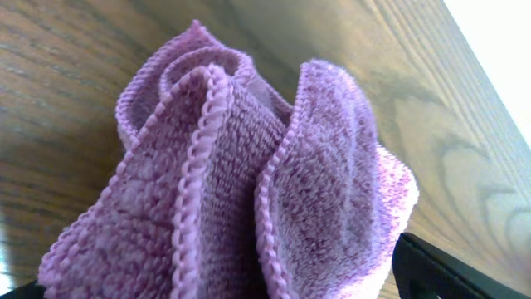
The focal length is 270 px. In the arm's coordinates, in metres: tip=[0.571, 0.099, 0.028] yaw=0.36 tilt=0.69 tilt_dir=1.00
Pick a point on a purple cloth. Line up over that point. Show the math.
Purple cloth: pixel (233, 152)
Spot straight below the gripper: (264, 245)
Gap right in the picture ~ -0.021 m
Gap up in the picture ~ 0.035 m
Picture right, in the arm's axes = (cos(yaw), sin(yaw)) = (cos(0.36), sin(0.36)) = (0.936, 0.352)
Picture up, in the arm's axes = (-sin(yaw), cos(yaw)) = (-0.352, 0.936)
Move = gap right * picture right + gap up * picture up = -0.021 * (0.936, 0.352) + 0.035 * (-0.352, 0.936) = (-0.032, 0.025) m
New position = tip + move = (0.571, 0.099) + (-0.032, 0.025) = (0.539, 0.124) m
Length of the move = sqrt((-0.032)**2 + 0.025**2) = 0.041 m
Lined up to begin with (within 0.02 m)? 0.041 >= 0.02, so no
